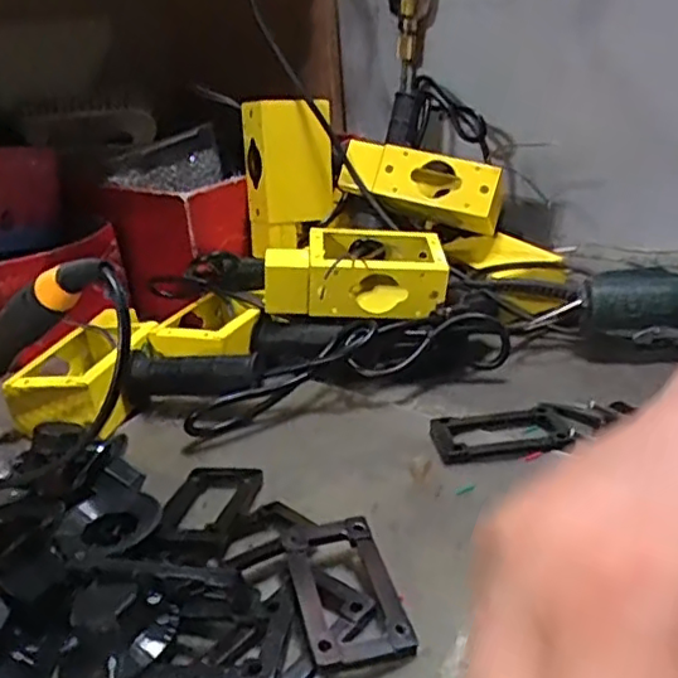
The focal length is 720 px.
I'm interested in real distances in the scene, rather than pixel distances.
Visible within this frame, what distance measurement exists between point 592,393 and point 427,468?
0.480ft

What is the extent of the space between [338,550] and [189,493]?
0.337 ft

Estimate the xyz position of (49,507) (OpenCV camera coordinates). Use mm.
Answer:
(-145, 84, 360)

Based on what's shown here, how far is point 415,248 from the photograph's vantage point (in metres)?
0.546

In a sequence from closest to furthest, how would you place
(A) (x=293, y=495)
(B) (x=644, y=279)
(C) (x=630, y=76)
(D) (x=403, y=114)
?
(A) (x=293, y=495)
(B) (x=644, y=279)
(D) (x=403, y=114)
(C) (x=630, y=76)

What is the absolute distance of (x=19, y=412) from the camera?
0.454 m

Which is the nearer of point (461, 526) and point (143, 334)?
point (461, 526)

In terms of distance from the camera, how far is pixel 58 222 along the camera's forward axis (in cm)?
66.8

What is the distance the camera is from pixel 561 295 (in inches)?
20.21

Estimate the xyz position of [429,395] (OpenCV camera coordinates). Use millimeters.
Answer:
(60, 37, 477)

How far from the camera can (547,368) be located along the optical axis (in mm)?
500

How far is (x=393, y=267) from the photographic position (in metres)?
0.495

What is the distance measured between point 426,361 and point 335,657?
242 mm

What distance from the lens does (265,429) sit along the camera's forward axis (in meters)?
0.451

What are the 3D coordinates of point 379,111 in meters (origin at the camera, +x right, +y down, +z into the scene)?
(0.042, -0.235, 0.742)

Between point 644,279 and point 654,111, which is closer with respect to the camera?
point 644,279

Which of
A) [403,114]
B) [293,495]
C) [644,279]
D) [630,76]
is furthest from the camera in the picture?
[630,76]

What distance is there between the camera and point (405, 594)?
1.010 ft

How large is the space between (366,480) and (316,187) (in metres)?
0.296

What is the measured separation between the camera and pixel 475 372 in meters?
0.487

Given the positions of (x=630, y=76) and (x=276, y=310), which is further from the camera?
(x=630, y=76)

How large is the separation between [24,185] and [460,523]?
48.9 cm

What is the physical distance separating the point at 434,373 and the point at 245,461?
0.474 ft
